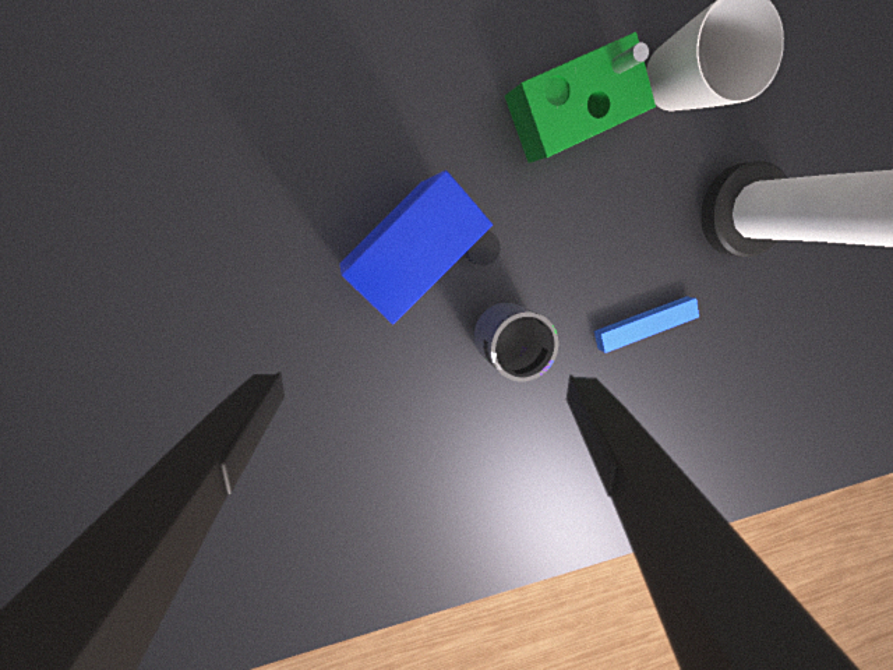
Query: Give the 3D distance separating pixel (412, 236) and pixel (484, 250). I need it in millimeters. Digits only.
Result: 112
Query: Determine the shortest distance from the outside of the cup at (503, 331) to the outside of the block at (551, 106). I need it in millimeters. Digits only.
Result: 124
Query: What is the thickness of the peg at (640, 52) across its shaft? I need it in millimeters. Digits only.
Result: 13
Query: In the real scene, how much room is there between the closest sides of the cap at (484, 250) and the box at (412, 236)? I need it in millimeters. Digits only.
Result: 13
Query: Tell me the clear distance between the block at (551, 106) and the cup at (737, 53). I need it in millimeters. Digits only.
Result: 18
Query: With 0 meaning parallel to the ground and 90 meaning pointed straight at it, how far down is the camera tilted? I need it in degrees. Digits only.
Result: 72
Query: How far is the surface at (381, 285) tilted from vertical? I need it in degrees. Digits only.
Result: 90
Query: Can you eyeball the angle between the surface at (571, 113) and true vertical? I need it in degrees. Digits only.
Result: 90
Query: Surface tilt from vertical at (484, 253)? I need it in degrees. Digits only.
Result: 90
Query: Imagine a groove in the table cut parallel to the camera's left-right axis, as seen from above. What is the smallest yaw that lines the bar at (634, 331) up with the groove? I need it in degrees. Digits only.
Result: 17
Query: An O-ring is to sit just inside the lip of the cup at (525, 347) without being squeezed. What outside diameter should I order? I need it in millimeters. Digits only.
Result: 53
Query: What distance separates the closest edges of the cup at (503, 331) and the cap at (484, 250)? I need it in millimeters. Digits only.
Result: 40
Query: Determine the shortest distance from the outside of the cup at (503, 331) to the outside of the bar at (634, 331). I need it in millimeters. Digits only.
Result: 63
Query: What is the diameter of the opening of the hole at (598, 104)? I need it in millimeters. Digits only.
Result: 20
